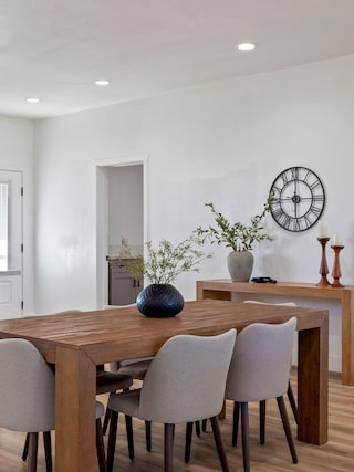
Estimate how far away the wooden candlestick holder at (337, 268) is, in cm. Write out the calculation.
Endpoints: (337, 244), (337, 287)
Physical size ≈ 35.5 cm
Size in pixels = 287 - 244 = 43 px
Focal length ≈ 640 px
Depth = focal length × physical size / size in pixels = 640 × 35.5 / 43 = 528.4 cm
